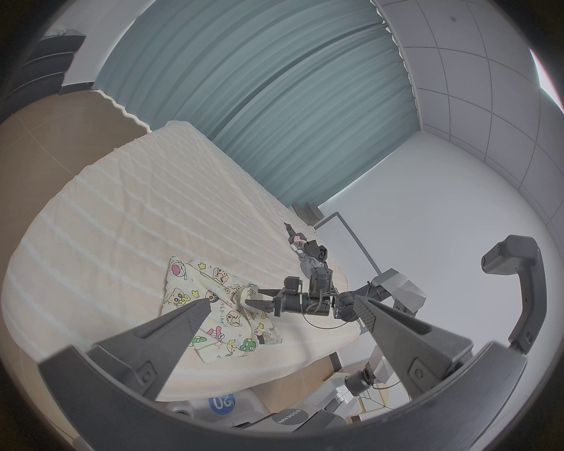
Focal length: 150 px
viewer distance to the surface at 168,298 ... 26.1 centimetres
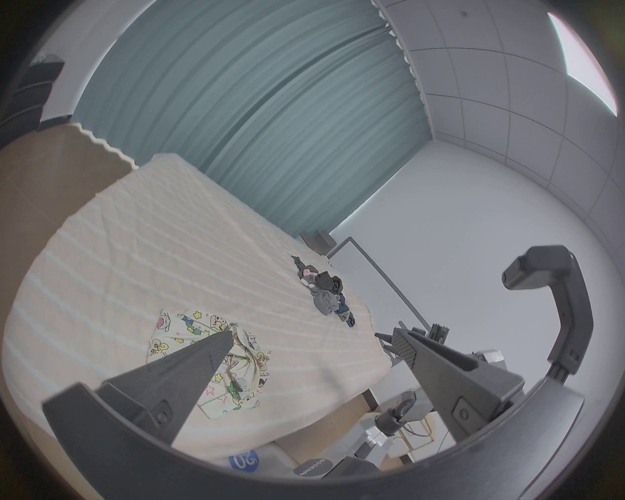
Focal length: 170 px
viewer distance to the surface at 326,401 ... 48.0 centimetres
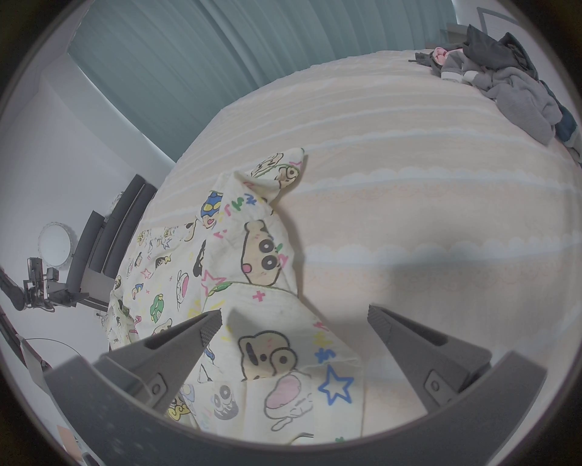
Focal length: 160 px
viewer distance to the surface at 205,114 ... 123.7 centimetres
